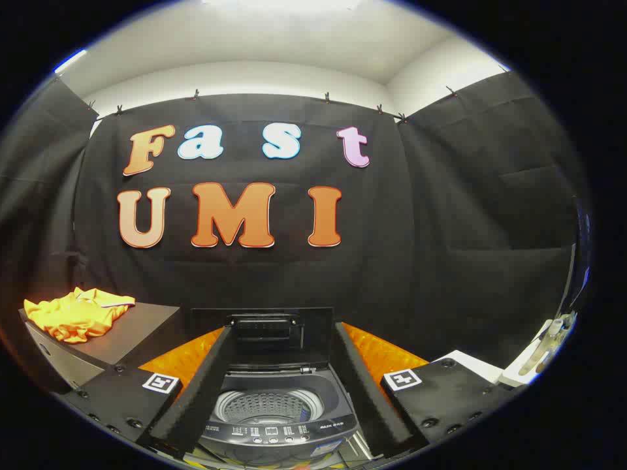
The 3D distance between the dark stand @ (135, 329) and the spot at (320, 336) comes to 48.8 centimeters.
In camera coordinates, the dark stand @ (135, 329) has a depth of 27.3 centimeters.
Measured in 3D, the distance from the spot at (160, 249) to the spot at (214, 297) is 36.9 centimeters.
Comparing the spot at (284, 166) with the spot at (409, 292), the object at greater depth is the spot at (409, 292).
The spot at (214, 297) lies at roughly 84.3 centimeters from the camera.
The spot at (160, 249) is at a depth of 77.8 centimeters.
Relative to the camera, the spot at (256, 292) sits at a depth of 89.3 centimeters.
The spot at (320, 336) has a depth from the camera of 54.3 centimeters.
